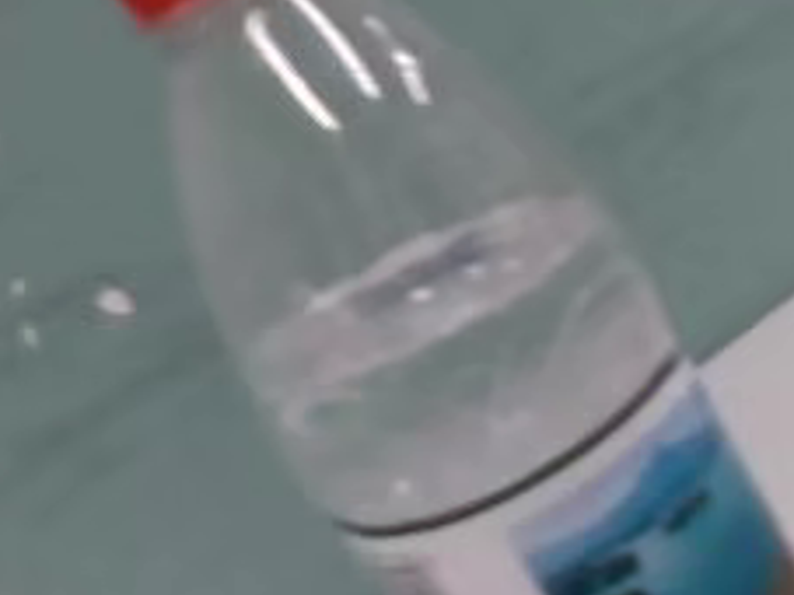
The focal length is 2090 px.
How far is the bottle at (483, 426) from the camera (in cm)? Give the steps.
True size ≈ 6.1 cm
Endpoints: (326, 519), (667, 319)
Size in the image = sqrt((667 - 326)^2 + (519 - 319)^2) = 395 px
Depth = focal length * true size / size in the image = 2090 * 6.1 / 395 = 32.3 cm
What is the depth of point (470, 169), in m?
0.309
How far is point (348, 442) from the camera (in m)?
0.314
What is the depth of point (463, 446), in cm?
30.6
